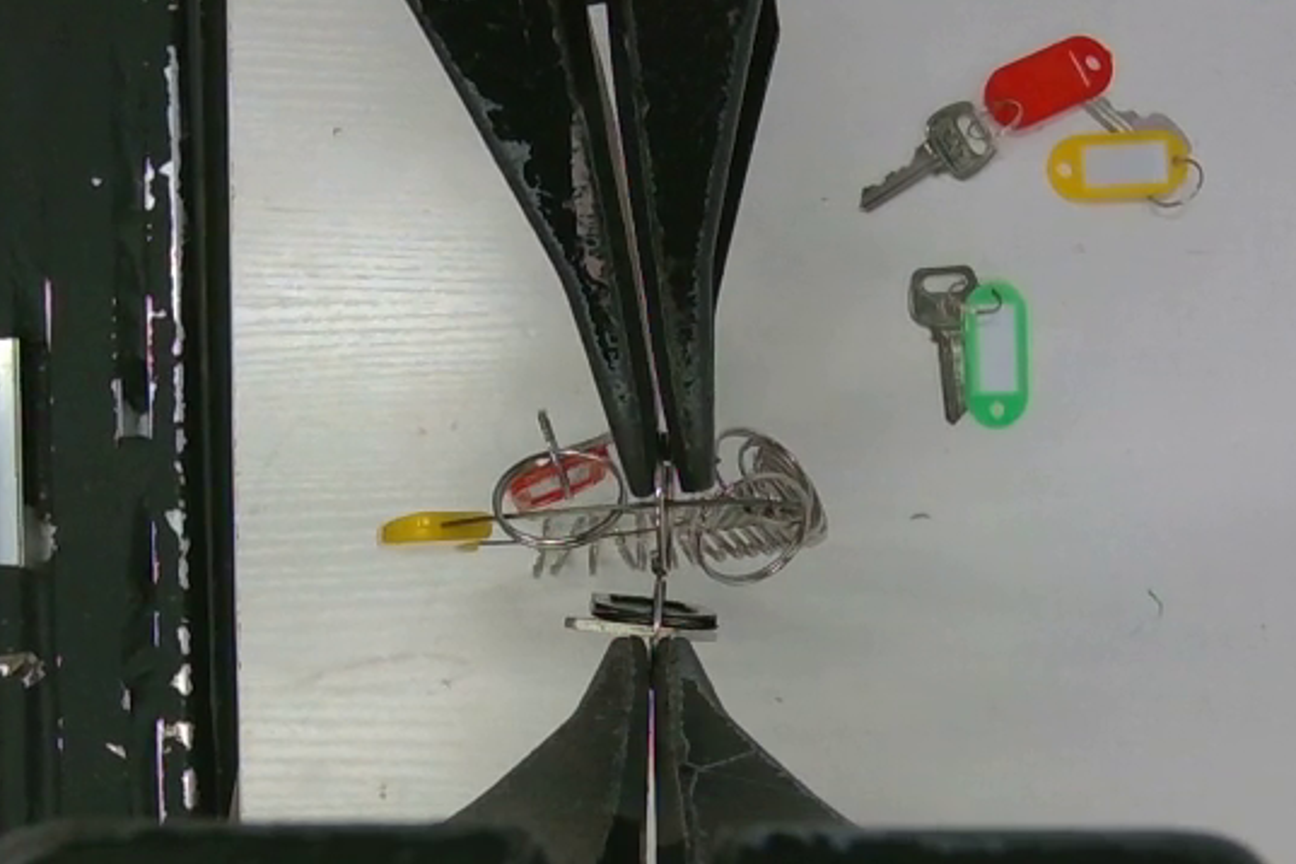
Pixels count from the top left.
If your gaze crosses the photo side to side and lands on the yellow tag at pixel (1113, 165) later than the red tag at pixel (549, 483), which edge is it heading toward, right or left?
Right
A scan reads the image's pixels row by row starting from the bottom. Which does it reach first, the red tag at pixel (549, 483) or the green-tagged key at pixel (993, 351)?
The red tag
To grab the green-tagged key at pixel (993, 351) from the side while staying clear of the red tag at pixel (549, 483), approach from its left or right side, camera's view?
Right
If this photo were flipped upside down, would the green-tagged key at pixel (993, 351) appear above the red tag at pixel (549, 483)?
No
If this photo were flipped vertically, which side would the yellow tag at pixel (1113, 165) be on, left or right?
Right
